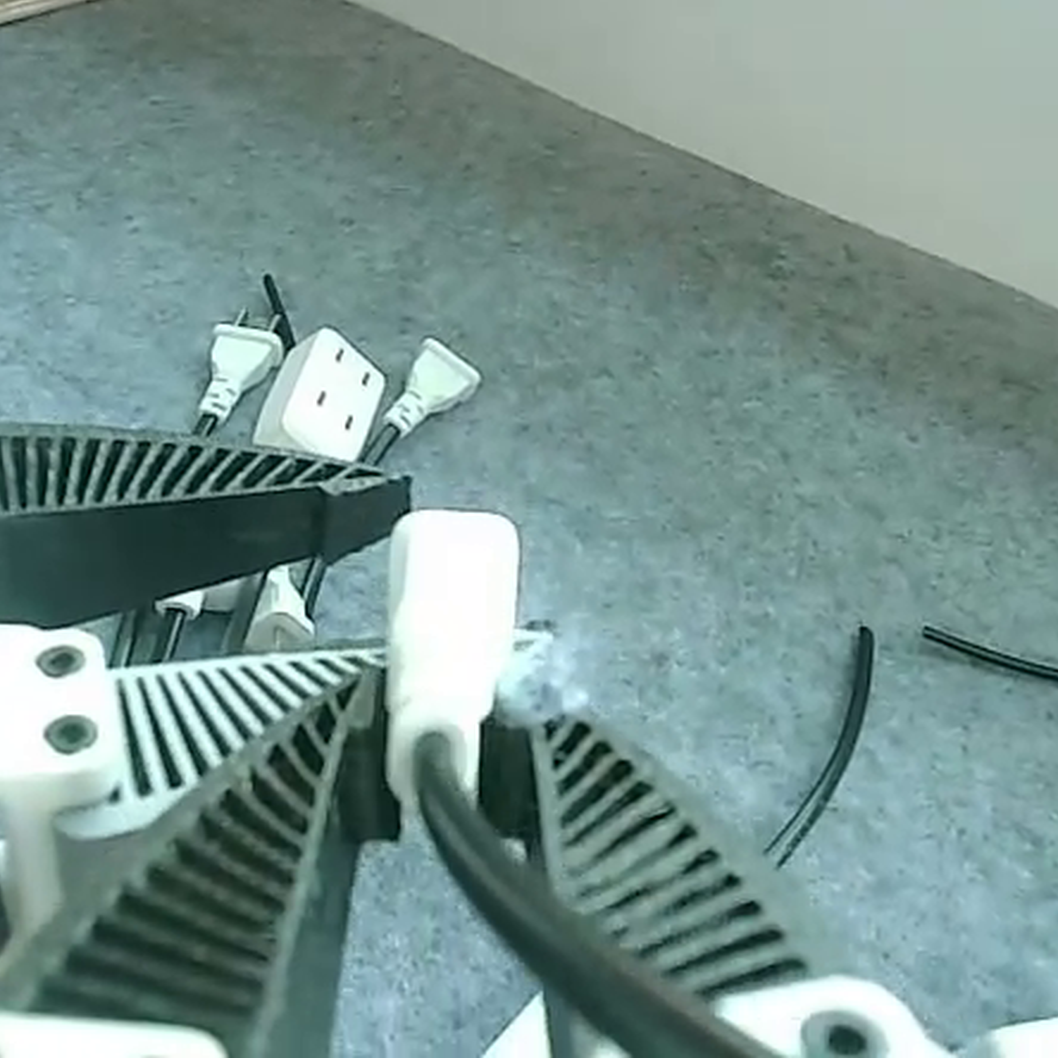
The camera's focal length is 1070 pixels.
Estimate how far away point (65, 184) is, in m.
0.416
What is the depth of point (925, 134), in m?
0.445
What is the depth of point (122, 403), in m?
0.341
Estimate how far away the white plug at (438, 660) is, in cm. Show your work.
Actual size ≈ 1.3 cm
Edges: (390, 659), (509, 663)
Size in the image = √((509 − 390)² + (663 − 659)²) = 119 px
Distance = focal length × actual size ÷ size in the image = 1070 × 1.3 ÷ 119 = 11.7 cm
